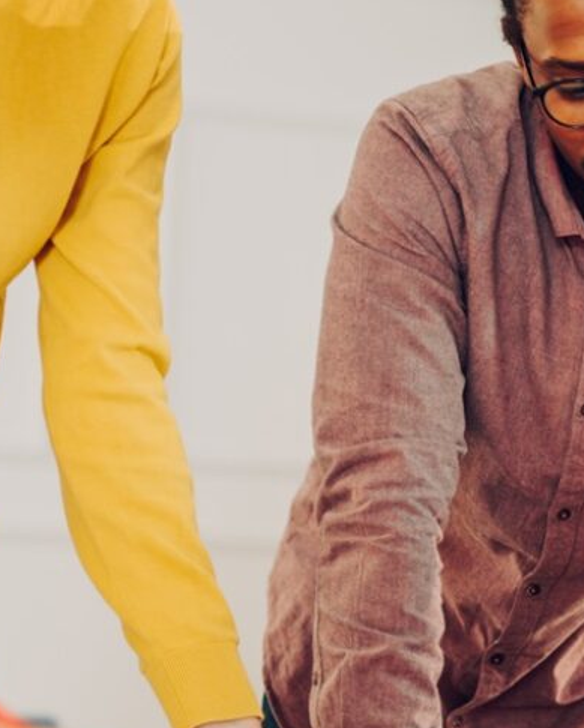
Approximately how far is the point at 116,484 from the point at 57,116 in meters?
0.29

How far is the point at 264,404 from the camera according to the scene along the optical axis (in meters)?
4.31

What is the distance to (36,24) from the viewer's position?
1.34 meters

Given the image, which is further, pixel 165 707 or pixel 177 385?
pixel 177 385

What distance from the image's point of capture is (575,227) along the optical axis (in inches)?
60.6

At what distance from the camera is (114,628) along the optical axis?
4.14 meters

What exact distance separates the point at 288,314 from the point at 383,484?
2976mm

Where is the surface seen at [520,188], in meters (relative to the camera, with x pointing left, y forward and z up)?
(-0.21, 1.56, 0.16)

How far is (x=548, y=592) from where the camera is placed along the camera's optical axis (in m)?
1.62

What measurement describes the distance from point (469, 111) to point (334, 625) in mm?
513

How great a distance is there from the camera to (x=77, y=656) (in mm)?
4126

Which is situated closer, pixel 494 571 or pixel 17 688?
pixel 494 571

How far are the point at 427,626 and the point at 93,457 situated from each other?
0.98 ft

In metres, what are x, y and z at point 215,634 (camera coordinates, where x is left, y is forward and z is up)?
(0.05, 1.22, -0.19)

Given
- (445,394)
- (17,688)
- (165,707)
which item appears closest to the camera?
(165,707)

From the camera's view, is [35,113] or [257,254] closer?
[35,113]

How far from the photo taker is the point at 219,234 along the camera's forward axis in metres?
4.31

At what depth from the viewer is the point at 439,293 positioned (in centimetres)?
150

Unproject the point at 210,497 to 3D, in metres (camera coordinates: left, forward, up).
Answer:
(0.20, 4.26, -0.33)

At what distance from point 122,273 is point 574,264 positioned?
44cm

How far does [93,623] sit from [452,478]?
2808 mm

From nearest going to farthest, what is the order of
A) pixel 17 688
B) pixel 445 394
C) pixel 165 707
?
pixel 165 707 < pixel 445 394 < pixel 17 688

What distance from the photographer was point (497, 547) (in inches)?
64.1
